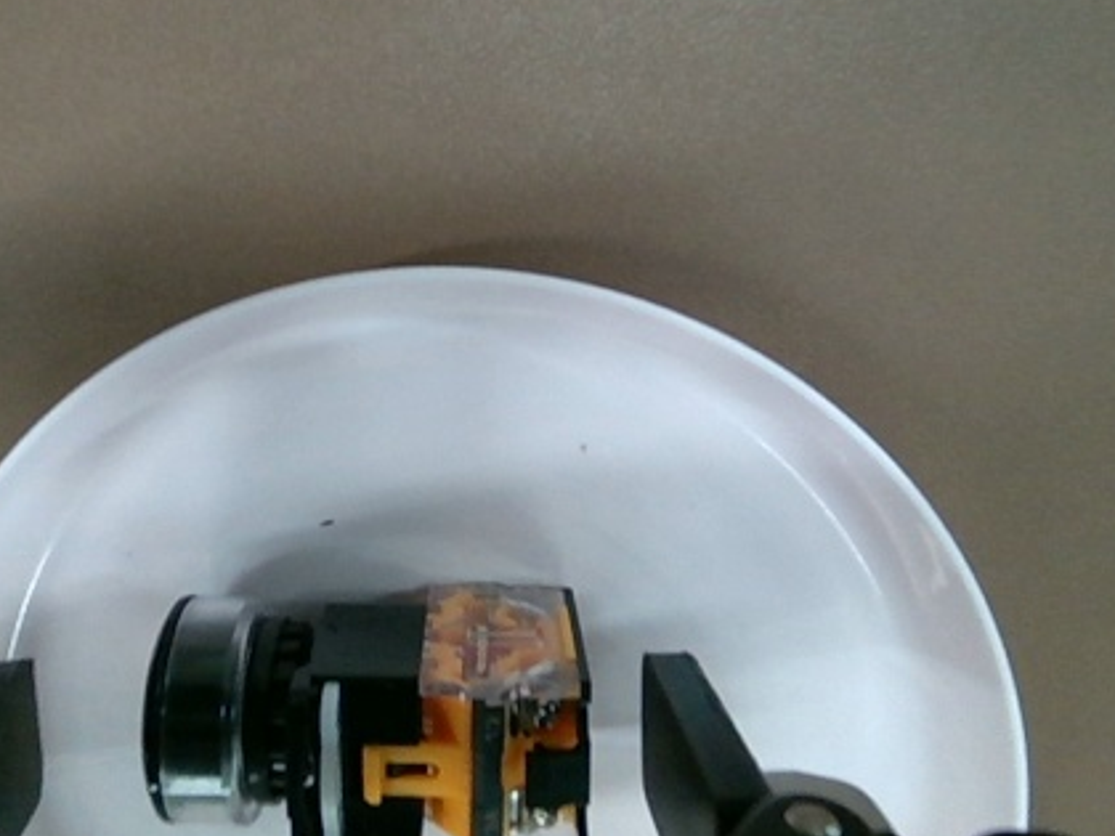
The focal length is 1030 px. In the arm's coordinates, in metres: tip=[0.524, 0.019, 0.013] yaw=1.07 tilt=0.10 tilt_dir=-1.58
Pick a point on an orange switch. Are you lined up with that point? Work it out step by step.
Orange switch: pixel (396, 736)
Going straight down, the gripper lands at: (338, 675)
Gap right in the image ~ 0.011 m
Gap up in the image ~ -0.001 m
Image right, in the arm's axes = (cos(yaw), sin(yaw)) = (cos(1.07), sin(1.07)) = (0.480, 0.877)
Image up, in the arm's axes = (-sin(yaw), cos(yaw)) = (-0.877, 0.480)
Move = gap right * image right + gap up * image up = 0.011 * (0.480, 0.877) + (-0.001) * (-0.877, 0.480) = (0.006, 0.009) m
Goal = tip + move = (0.524, 0.019) + (0.006, 0.009) = (0.530, 0.028) m
Distance to move = sqrt(0.006**2 + 0.009**2) = 0.011 m
Lined up (within 0.02 m)? 0.011 < 0.02, so yes
